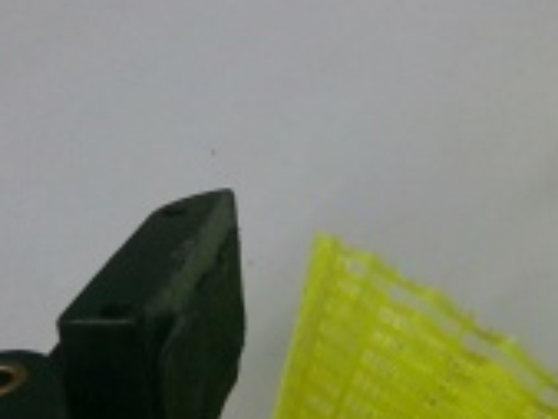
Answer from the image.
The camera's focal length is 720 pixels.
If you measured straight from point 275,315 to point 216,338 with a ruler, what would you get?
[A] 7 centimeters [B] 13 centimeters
A
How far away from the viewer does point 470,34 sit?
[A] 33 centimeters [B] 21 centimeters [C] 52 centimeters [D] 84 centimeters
B
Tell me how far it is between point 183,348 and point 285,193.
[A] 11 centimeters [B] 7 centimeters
A
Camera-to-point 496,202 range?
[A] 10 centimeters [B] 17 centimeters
B
